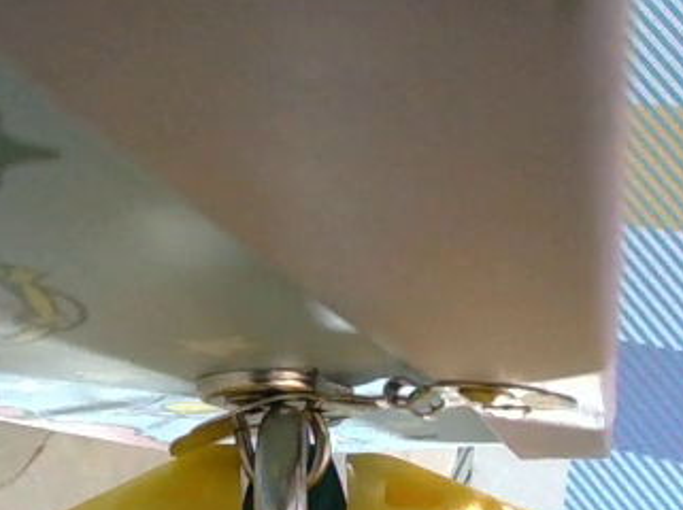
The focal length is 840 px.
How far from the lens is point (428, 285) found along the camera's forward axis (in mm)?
70

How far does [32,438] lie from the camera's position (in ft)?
0.548

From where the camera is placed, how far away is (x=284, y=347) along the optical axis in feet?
0.271

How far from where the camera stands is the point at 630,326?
63.2 cm

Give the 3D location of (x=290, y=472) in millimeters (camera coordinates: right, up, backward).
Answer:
(-5, -20, -77)

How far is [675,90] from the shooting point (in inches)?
22.74

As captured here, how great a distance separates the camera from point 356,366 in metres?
0.087

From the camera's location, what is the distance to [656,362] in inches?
24.92

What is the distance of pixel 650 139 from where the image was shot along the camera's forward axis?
59.2 centimetres

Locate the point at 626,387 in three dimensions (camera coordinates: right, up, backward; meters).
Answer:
(0.212, -0.098, -0.645)

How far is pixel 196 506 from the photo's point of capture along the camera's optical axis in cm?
7.8
